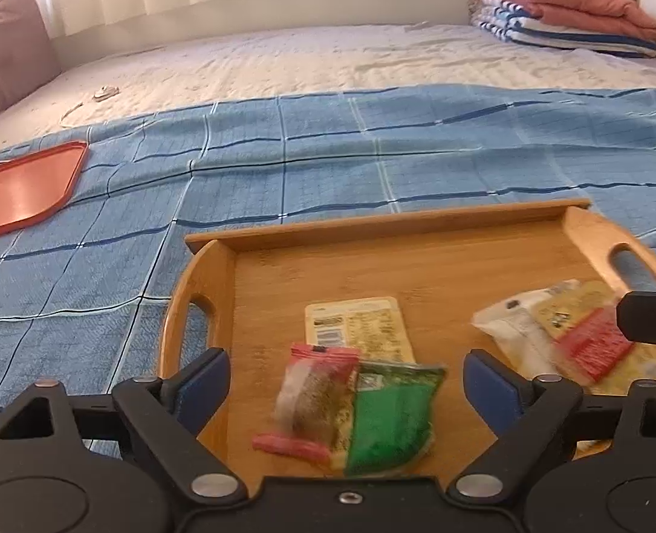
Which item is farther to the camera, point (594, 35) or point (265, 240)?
point (594, 35)

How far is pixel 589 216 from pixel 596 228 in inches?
0.62

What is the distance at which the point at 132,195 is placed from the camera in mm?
478

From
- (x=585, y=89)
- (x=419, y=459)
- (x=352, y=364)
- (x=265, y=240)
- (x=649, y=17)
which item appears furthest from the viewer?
(x=649, y=17)

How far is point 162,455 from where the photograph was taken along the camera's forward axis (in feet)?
0.226

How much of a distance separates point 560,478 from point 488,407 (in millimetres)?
63

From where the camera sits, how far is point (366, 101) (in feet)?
2.070

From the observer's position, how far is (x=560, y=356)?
22.5 centimetres

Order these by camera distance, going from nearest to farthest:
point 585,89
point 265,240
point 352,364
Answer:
point 352,364 → point 265,240 → point 585,89

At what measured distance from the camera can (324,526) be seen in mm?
54

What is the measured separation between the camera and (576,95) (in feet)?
2.340

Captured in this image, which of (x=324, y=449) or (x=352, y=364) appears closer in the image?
(x=324, y=449)

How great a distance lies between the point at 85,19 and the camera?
1.246m

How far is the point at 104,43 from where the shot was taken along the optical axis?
1.320 meters

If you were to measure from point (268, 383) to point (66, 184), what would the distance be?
44.3 centimetres

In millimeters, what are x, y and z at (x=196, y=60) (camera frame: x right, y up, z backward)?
(-360, 550, -1093)

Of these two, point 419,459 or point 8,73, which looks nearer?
point 419,459

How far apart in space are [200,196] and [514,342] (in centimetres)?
34.2

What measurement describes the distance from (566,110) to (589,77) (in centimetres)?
44.1

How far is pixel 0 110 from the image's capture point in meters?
1.018

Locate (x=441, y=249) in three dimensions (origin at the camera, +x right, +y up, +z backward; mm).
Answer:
(93, 13, -362)

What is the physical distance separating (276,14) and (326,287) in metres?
1.330

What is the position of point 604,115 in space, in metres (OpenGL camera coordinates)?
(0.399, 0.216, -0.539)
